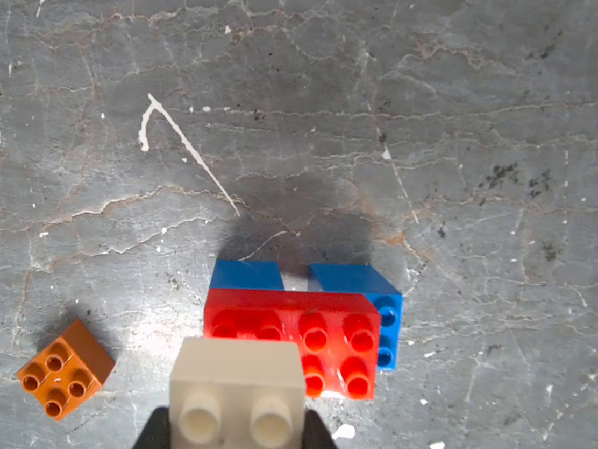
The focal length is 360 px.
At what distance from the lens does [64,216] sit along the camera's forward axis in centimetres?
16.1

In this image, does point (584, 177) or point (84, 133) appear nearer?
point (84, 133)

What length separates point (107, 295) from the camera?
0.561 feet

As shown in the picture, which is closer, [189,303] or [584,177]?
[189,303]

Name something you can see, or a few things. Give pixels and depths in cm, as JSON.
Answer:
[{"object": "blurred white brick", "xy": [235, 388], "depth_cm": 8.0}, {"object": "red brick", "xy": [333, 339], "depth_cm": 13.9}]

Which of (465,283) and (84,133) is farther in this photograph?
(465,283)

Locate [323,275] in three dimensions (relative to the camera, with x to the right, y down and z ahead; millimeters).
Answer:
(9, 22, 174)

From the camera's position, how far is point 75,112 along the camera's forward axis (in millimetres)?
154

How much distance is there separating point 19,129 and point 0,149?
0.013 meters

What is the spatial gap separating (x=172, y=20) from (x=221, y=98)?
39mm

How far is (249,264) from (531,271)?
0.464ft

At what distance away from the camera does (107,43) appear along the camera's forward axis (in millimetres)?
152

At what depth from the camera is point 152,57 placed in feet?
0.512

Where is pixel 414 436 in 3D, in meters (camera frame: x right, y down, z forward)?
(0.060, 0.107, 0.211)

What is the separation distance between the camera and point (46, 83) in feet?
0.491

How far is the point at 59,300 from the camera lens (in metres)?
0.167

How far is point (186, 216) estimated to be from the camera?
17.1 centimetres

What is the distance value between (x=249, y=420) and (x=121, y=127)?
0.135 m
